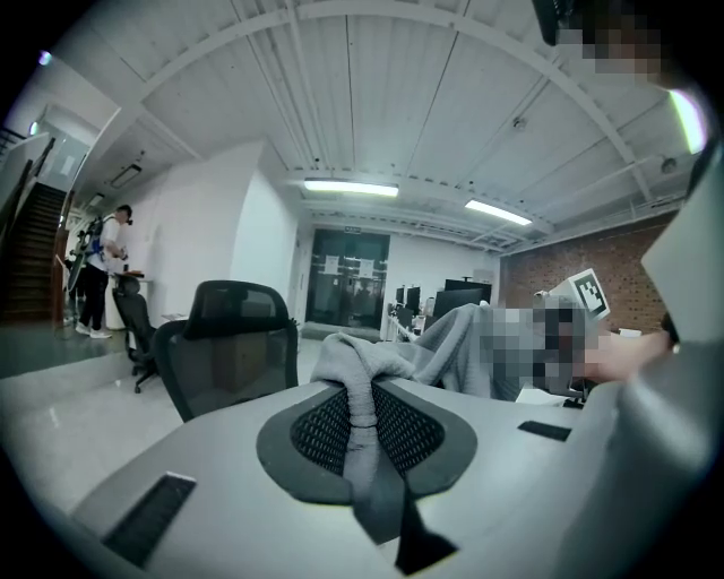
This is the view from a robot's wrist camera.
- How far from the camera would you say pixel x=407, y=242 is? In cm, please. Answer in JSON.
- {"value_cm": 401.6}
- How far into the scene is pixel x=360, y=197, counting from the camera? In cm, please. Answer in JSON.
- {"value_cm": 290.1}
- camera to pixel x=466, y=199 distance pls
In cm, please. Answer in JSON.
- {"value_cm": 225.3}
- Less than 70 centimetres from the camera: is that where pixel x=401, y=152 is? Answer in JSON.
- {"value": false}
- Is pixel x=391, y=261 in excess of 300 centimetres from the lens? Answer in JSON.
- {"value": true}
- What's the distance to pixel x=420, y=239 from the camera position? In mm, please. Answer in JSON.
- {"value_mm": 4012}
